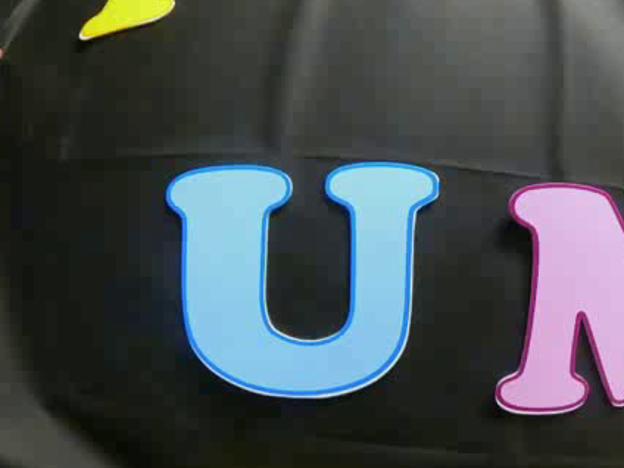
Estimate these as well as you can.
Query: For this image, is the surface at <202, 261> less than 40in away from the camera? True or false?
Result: true
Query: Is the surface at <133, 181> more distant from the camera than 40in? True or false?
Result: false
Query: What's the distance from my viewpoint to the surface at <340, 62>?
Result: about 57.6cm
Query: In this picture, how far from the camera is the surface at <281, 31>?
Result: about 59.8cm
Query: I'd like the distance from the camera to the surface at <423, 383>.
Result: about 51.0cm
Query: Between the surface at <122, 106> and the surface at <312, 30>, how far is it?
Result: about 28.7cm
